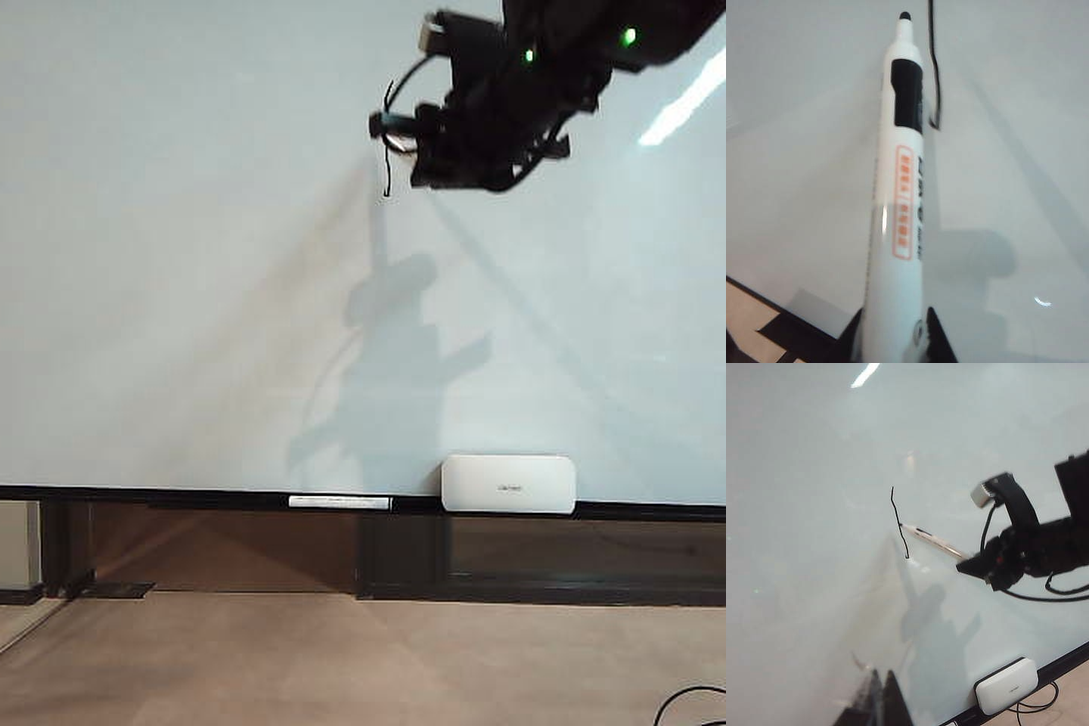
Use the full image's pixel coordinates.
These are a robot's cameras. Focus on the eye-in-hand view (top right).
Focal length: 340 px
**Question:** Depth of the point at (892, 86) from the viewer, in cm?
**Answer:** 11.0

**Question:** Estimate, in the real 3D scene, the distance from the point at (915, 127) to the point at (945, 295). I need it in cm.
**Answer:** 19.1

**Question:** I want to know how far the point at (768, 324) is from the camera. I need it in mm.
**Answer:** 468

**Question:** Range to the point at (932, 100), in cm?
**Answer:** 17.9

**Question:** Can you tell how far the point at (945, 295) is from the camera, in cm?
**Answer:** 26.3

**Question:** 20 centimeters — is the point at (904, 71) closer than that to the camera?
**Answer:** Yes.

